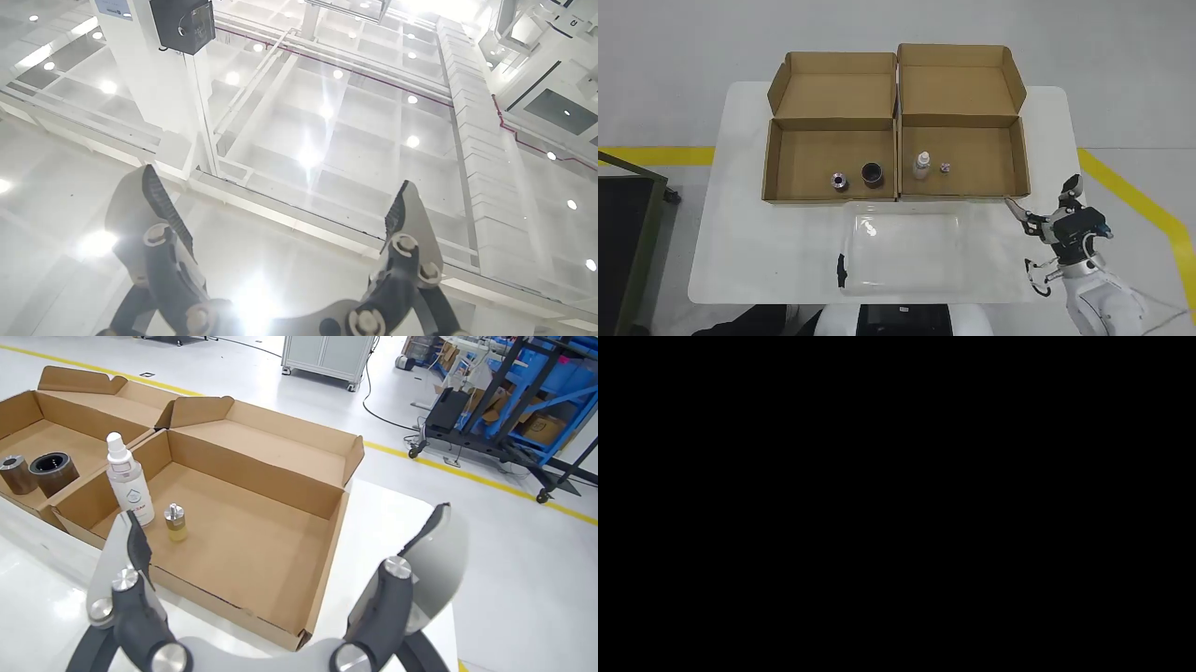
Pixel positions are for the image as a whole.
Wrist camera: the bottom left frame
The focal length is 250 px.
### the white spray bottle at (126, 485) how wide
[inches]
about 1.6 in

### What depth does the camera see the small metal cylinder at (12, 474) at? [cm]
about 34.0 cm

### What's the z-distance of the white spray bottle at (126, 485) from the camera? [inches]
about 11.7 in

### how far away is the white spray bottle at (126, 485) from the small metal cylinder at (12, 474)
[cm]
about 20.9 cm

